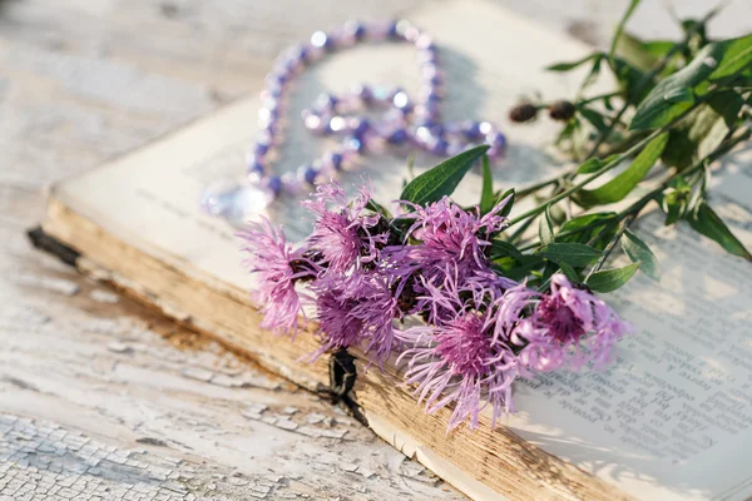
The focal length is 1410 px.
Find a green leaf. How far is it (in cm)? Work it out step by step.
Pixel: (676, 90)
Endpoints: (631, 129), (723, 45)
Span in pixels = sqrt((723 - 631)^2 + (129 - 45)^2) = 125 px
Actual span: about 4.0 cm
Distance from the camera = focal length * actual span / span in pixels = 1410 * 4.0 / 125 = 45.1 cm
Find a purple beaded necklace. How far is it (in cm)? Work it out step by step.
Pixel: (347, 120)
Endpoints: (202, 196), (443, 83)
Span in pixels = sqrt((443 - 202)^2 + (196 - 83)^2) = 266 px
Actual span: about 10.4 cm
Distance from the camera = focal length * actual span / span in pixels = 1410 * 10.4 / 266 = 55.1 cm
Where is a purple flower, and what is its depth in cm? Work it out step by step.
Pixel: (460, 355)
Endpoints: (449, 273), (471, 428)
Span in pixels = sqrt((471 - 449)^2 + (428 - 273)^2) = 157 px
Actual span: about 4.3 cm
Distance from the camera = focal length * actual span / span in pixels = 1410 * 4.3 / 157 = 38.6 cm
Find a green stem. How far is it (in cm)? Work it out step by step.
Pixel: (590, 177)
Endpoints: (509, 226), (676, 120)
Span in pixels = sqrt((676 - 509)^2 + (226 - 120)^2) = 198 px
Actual span: about 6.2 cm
Distance from the camera = focal length * actual span / span in pixels = 1410 * 6.2 / 198 = 44.2 cm
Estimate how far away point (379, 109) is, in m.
0.580
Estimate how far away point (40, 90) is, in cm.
62.1
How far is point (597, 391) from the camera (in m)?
0.417
